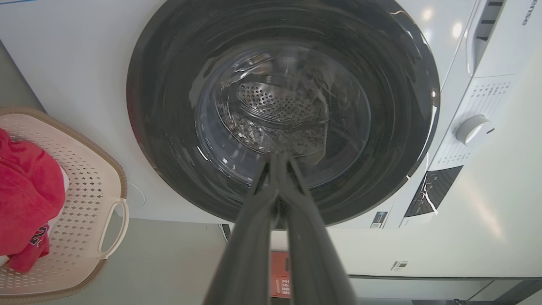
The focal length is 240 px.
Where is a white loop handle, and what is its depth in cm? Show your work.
Pixel: (103, 254)
Endpoints: (105, 258), (125, 199)
Apparent span = √((125 − 105)² + (258 − 199)²) = 62 px
Real span ≈ 11.5 cm
Distance from the camera = focal length × real span ÷ apparent span = 240 × 11.5 ÷ 62 = 44.5 cm
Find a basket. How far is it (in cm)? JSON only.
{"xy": [65, 271], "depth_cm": 40.9}
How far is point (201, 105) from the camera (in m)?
0.411
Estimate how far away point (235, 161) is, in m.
0.498
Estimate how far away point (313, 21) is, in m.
0.314
